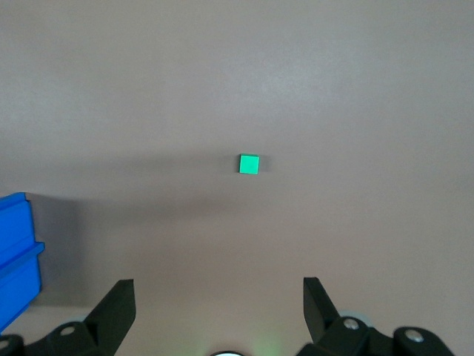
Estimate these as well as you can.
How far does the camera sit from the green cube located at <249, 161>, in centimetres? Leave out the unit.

56.8

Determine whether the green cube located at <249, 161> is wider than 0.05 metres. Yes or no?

no

